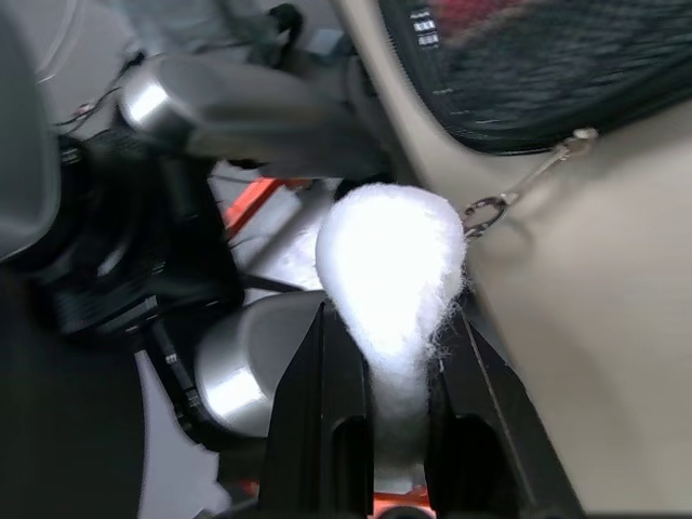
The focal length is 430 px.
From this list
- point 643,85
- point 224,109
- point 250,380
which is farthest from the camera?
point 224,109

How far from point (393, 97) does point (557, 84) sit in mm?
74

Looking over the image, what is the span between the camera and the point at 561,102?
13.9cm

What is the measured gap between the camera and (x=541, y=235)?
0.151 meters

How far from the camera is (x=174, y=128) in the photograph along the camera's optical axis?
31.7 cm

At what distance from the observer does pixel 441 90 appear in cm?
16.4

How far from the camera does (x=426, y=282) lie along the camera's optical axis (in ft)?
0.228

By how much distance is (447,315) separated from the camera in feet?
0.235

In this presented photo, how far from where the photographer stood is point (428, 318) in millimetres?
69

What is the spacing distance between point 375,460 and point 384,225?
0.129 ft

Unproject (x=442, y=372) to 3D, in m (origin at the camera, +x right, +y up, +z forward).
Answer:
(0.015, -0.017, 0.064)

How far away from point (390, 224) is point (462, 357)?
0.082 feet

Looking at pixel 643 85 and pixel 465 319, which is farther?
pixel 643 85

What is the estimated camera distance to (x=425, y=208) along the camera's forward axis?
7.5 centimetres

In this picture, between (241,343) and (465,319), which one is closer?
(465,319)

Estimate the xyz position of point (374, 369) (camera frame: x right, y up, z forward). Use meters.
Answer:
(0.005, -0.017, 0.067)

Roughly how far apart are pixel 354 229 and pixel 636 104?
0.380 feet

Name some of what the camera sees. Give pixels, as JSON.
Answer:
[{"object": "thin chain", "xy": [553, 161]}]
